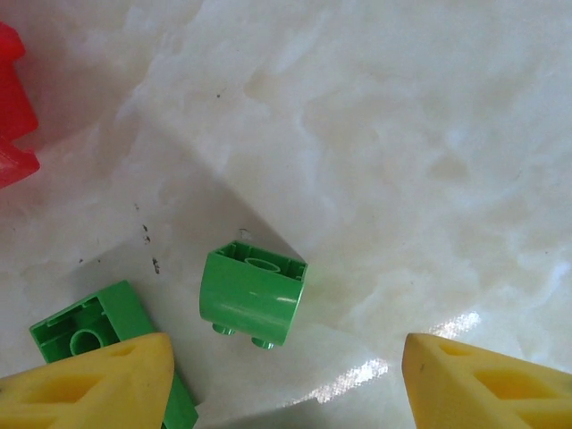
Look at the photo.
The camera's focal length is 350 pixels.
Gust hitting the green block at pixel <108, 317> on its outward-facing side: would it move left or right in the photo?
Right.

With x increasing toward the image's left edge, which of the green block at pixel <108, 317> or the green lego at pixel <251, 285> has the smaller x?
The green lego.

